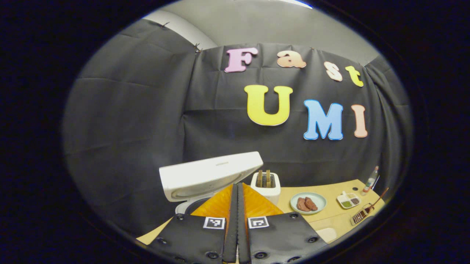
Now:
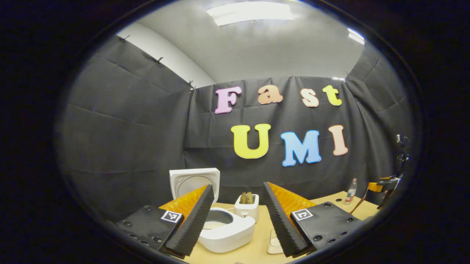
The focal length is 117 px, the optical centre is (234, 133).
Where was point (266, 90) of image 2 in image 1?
[287, 54]
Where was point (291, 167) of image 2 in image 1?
[312, 142]
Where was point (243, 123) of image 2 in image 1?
[260, 83]
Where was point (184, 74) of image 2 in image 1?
[190, 38]
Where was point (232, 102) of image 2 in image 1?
[247, 61]
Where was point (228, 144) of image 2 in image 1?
[240, 106]
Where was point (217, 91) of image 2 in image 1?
[228, 51]
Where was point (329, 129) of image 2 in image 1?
[352, 107]
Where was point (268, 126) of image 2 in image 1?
[290, 89]
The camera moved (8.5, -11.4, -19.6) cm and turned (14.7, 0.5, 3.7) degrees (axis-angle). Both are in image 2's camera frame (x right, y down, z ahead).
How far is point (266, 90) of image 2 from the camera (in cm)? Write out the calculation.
In image 1: (287, 54)
Lens distortion: too large to triangulate
Depth ≈ 116.7 cm
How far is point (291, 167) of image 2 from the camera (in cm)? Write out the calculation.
In image 1: (312, 142)
Lens distortion: too large to triangulate
Depth ≈ 87.2 cm
